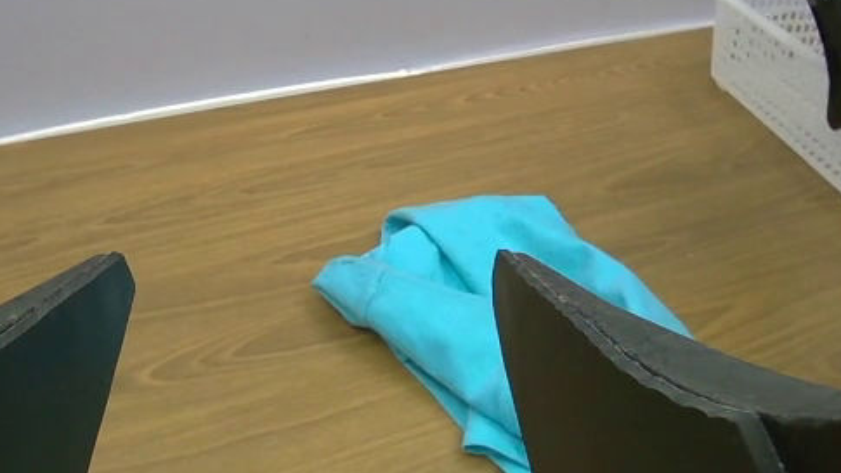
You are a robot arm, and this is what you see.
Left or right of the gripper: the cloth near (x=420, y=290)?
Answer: Right.
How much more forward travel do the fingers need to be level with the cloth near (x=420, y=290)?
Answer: 151 millimetres.
